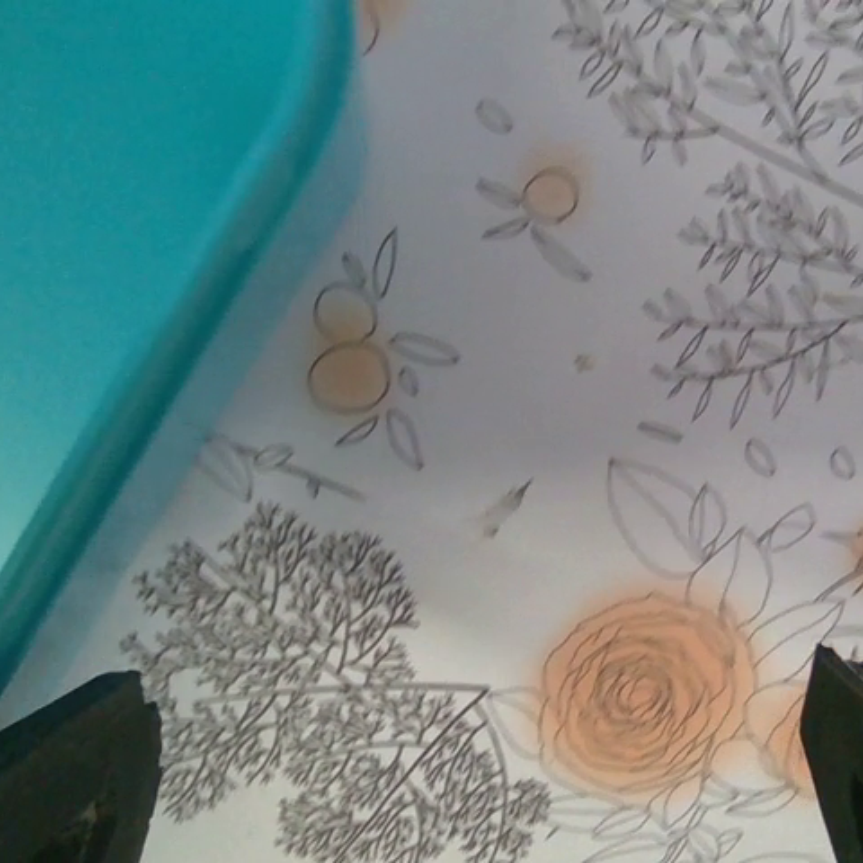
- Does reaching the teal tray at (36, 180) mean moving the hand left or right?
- Left.
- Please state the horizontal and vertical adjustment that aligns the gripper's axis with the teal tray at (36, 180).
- 6.8 centimetres left, 5.8 centimetres up.
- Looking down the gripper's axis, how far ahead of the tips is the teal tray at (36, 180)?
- Approximately 4.3 centimetres.
